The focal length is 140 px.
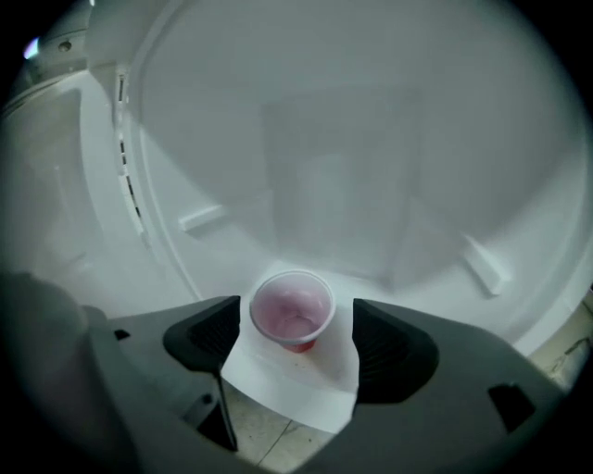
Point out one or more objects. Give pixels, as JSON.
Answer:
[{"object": "white shelf", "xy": [306, 390]}, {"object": "small red cup", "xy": [292, 309]}]

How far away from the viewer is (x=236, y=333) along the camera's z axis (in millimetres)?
72

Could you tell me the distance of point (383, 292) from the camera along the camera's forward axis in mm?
240
